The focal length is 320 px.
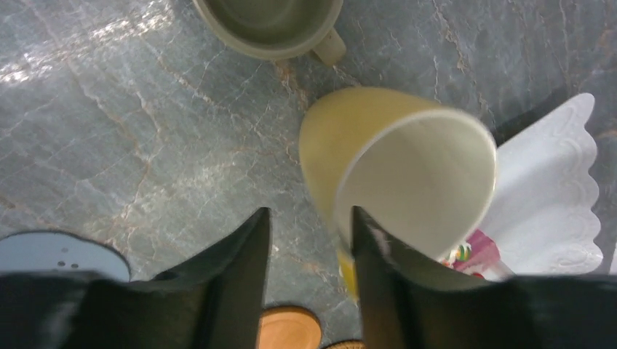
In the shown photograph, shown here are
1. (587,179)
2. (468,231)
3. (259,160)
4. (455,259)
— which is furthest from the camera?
(587,179)

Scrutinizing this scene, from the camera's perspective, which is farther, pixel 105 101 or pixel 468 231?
pixel 105 101

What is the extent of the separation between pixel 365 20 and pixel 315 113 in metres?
0.07

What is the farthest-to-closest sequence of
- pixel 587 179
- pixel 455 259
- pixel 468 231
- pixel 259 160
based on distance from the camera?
1. pixel 587 179
2. pixel 455 259
3. pixel 259 160
4. pixel 468 231

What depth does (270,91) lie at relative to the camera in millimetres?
200

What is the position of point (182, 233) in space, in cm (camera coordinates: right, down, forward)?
(-9.4, 4.1, 22.4)

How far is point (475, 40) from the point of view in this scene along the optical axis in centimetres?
22.5

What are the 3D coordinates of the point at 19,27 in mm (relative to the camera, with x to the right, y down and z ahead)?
(-144, -72, 153)

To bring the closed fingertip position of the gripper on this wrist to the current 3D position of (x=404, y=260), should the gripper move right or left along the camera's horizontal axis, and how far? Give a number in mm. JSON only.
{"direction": "right", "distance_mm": 27}

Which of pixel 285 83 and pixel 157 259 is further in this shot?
pixel 157 259

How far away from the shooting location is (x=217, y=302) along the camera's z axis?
0.222ft

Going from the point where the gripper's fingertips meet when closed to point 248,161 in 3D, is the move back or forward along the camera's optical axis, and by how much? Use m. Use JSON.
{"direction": "forward", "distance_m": 0.066}

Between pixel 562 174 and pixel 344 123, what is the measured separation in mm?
274

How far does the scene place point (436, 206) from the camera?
16.4cm

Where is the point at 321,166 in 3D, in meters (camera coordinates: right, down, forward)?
(0.004, -0.004, 0.142)

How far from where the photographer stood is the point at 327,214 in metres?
0.13

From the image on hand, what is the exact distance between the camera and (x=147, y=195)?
20.6 cm

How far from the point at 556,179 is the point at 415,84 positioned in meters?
0.19

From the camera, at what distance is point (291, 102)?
20.6cm

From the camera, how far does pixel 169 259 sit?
0.755 feet

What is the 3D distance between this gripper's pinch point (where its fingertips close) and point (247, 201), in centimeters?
9.1

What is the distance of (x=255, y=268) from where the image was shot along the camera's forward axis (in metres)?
0.11

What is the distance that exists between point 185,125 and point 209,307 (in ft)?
0.51

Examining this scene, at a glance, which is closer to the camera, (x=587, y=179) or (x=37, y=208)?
(x=37, y=208)

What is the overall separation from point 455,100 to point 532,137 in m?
0.08

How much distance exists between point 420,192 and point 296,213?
4.10 inches

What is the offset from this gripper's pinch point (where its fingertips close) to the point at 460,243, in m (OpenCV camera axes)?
(0.074, 0.015, 0.005)
